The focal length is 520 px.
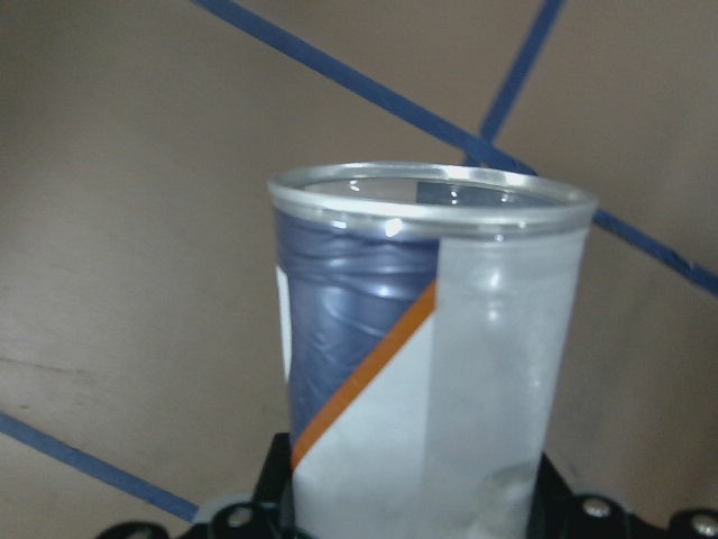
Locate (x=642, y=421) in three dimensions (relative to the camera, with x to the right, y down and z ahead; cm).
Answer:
(15.4, 8.6, 28.7)

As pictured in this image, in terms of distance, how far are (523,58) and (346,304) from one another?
21.1 cm

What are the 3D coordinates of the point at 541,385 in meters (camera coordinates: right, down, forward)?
(0.042, 0.029, 0.124)

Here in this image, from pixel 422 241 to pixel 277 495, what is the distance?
0.069m

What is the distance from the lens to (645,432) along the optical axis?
28.8cm

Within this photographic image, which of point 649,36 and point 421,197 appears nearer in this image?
point 421,197

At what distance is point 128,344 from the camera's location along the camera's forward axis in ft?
0.875

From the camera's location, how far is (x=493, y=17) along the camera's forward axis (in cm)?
26.3

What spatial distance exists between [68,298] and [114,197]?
5.7cm

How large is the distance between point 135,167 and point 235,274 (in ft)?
0.237

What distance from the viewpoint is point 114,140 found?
257mm

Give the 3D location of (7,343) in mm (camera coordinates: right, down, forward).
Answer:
(-183, 39, 263)

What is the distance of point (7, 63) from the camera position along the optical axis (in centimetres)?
25.1

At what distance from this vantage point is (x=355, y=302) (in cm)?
10.9

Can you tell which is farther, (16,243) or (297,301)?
(16,243)

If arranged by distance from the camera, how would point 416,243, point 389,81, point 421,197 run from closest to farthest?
point 416,243 → point 421,197 → point 389,81

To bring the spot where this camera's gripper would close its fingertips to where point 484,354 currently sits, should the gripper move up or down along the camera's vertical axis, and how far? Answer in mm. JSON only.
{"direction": "up", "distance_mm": 41}

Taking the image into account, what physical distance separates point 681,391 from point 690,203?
103 millimetres

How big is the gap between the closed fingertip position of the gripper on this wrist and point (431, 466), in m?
0.050

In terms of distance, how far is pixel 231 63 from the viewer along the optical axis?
0.257 m

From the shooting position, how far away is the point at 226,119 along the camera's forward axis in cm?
26.0

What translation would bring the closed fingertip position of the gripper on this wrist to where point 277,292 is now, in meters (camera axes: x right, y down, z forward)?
(-0.056, -0.046, 0.109)

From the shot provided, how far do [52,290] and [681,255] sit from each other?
1.085 ft

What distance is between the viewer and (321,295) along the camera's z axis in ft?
0.369

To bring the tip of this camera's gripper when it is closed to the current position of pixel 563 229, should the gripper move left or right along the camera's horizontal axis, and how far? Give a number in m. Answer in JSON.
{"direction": "right", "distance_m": 0.064}

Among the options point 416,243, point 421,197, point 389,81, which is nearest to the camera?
point 416,243

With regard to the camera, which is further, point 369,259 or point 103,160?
point 103,160
